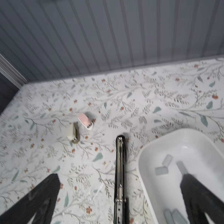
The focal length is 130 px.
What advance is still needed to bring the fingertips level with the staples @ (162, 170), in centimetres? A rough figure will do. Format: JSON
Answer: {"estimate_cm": 14}
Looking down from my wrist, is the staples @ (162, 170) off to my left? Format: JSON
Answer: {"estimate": false}
